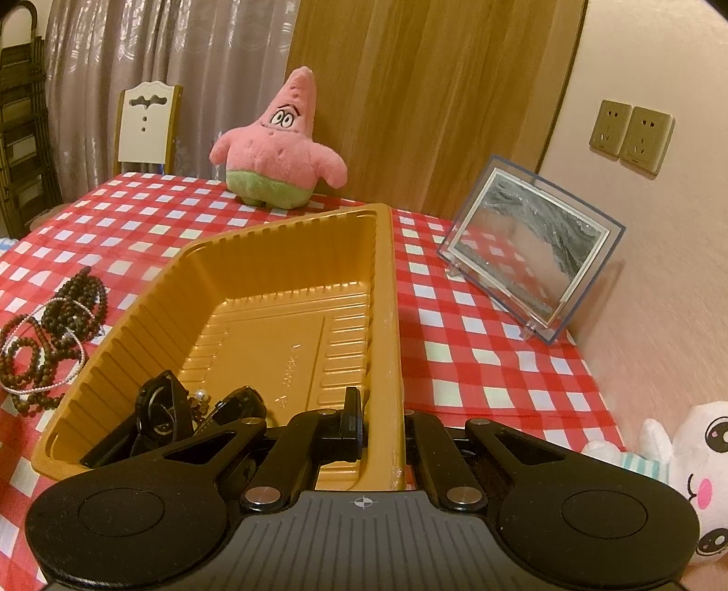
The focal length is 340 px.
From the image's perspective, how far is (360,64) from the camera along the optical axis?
0.492 metres

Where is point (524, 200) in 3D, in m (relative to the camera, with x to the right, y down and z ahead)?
(0.207, -0.125, 0.398)

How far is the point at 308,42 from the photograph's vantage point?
1.541ft

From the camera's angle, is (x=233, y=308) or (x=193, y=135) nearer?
(x=233, y=308)

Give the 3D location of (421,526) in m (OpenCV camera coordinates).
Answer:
(0.009, 0.037, 0.045)

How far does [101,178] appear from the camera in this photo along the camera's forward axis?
4.520ft

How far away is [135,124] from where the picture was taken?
1.176 metres

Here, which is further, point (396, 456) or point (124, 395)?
point (124, 395)

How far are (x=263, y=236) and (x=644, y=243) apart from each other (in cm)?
42.2

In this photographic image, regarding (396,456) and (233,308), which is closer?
(396,456)

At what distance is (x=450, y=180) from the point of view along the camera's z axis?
60.8 centimetres

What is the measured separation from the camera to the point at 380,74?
50.2 cm

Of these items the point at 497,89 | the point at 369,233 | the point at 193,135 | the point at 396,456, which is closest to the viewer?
the point at 396,456

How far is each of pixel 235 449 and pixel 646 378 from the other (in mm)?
386

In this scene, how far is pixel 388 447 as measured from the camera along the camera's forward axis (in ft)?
0.287

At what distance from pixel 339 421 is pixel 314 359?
12.8 cm

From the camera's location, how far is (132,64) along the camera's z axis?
3.479 feet

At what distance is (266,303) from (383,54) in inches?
18.59

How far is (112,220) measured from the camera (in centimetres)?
42.4

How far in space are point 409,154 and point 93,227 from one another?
54.8cm

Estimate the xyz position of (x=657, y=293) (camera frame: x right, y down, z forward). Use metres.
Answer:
(0.320, -0.008, 0.272)

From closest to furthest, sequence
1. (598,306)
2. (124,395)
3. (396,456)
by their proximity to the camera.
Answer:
(396,456) < (124,395) < (598,306)

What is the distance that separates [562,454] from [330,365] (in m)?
0.163
